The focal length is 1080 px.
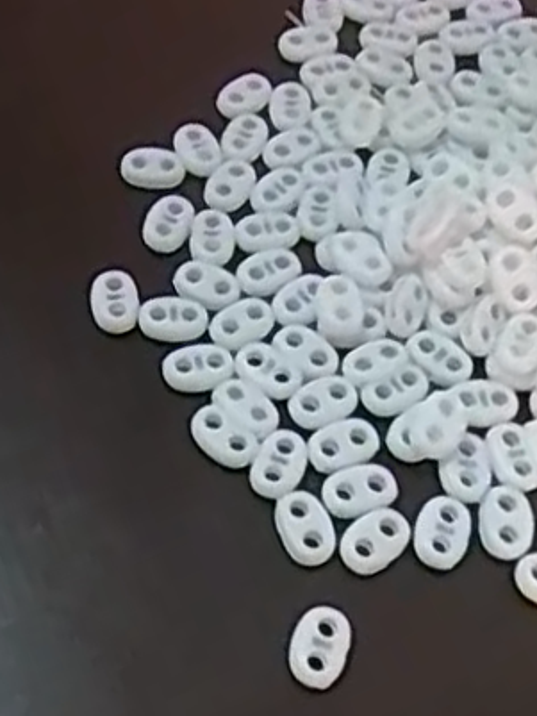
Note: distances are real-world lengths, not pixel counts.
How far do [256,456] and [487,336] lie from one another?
0.290 feet

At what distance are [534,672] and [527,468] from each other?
2.46 inches

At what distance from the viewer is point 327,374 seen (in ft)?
1.136

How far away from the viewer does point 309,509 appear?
0.321m

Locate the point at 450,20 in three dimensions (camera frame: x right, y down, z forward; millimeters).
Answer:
(71, -134, 444)

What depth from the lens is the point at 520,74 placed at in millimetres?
426

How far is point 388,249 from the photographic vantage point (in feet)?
1.205

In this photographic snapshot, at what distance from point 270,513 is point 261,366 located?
1.91 inches

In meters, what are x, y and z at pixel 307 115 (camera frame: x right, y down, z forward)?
(0.014, -0.089, 0.404)

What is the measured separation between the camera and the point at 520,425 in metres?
0.345

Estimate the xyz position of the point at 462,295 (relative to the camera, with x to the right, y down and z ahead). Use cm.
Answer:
(6.3, -2.0, 36.1)

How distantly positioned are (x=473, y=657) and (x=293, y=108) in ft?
0.681

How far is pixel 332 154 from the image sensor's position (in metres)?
0.395

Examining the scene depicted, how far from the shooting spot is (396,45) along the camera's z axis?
1.414 ft

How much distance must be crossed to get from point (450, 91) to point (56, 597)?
24.3 centimetres

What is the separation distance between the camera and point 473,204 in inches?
14.74

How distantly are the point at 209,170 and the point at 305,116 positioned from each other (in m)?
0.045

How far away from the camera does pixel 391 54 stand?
0.427 metres
